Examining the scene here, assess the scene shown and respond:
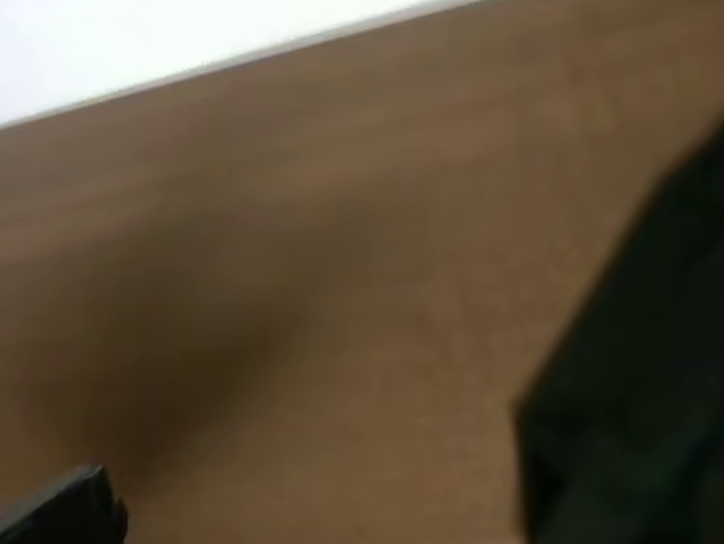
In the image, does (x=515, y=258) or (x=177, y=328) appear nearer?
(x=515, y=258)

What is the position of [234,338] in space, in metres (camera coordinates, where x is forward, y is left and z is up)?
(0.429, 0.083, -0.044)

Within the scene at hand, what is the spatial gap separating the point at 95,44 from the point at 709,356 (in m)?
0.500

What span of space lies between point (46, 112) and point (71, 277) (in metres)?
0.186

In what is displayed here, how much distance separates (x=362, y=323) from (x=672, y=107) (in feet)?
0.808

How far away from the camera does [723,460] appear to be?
291 millimetres

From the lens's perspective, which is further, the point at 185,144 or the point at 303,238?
the point at 185,144

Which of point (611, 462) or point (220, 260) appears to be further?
point (220, 260)

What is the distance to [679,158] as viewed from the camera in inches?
15.10

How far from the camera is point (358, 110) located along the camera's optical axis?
482mm

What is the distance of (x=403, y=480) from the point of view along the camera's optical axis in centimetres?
35.4

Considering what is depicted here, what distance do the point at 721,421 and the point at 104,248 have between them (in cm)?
43.2

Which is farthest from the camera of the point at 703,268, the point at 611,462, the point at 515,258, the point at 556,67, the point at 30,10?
the point at 30,10

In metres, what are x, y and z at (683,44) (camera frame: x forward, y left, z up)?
(0.419, -0.221, 0.157)

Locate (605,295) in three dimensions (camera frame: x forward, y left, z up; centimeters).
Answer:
(35.9, -14.1, -1.4)

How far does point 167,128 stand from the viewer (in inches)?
21.13

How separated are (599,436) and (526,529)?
0.199 ft

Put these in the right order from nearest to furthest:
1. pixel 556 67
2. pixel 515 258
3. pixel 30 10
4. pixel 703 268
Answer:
pixel 703 268, pixel 515 258, pixel 556 67, pixel 30 10

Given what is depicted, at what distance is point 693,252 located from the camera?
34.7 cm

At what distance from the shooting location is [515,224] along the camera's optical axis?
1.313ft

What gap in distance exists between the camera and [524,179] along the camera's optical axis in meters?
0.412

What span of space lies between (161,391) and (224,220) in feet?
0.423

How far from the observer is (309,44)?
1.739 ft
